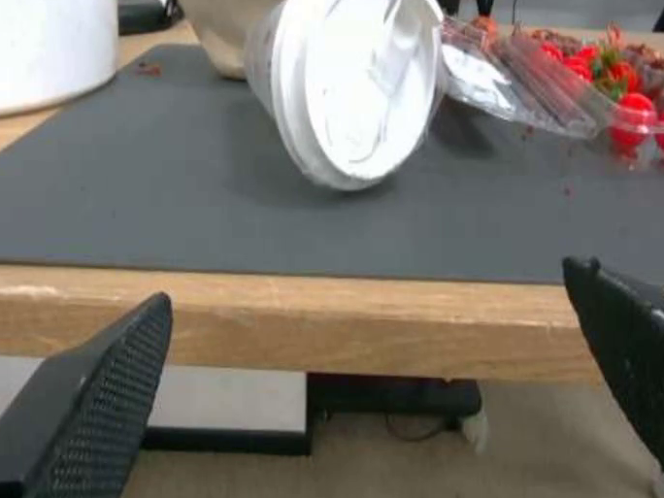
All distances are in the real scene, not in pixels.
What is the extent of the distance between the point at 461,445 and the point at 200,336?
45.16 inches

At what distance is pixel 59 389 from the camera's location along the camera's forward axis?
8.2 centimetres

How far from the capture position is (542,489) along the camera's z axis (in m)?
1.115

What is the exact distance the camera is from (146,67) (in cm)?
44.1

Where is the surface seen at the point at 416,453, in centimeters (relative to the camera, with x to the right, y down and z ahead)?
(21.1, 38.3, 117.4)

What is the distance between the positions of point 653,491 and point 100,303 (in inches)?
52.82

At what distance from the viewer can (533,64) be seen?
364mm

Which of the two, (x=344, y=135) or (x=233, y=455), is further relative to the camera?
(x=233, y=455)

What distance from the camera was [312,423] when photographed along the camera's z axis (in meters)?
1.205

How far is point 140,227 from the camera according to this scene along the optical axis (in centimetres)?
21.4

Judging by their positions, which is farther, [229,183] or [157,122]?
[157,122]

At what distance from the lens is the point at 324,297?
0.179 metres

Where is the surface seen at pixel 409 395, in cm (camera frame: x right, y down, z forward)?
(19.8, 28.4, 121.6)

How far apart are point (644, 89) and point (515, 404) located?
1068mm

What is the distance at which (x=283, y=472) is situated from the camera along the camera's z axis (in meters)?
1.121

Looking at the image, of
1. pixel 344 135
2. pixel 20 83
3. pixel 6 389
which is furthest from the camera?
pixel 6 389

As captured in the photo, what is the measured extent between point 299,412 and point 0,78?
36.24 inches

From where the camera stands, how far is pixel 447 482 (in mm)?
1119

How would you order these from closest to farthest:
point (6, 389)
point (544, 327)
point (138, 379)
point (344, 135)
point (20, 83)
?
point (138, 379) < point (544, 327) < point (344, 135) < point (20, 83) < point (6, 389)

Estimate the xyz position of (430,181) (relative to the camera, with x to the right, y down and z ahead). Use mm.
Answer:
(55, -28, 263)

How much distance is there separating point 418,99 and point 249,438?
1028mm

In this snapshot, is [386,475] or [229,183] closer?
[229,183]

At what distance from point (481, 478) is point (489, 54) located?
0.936m
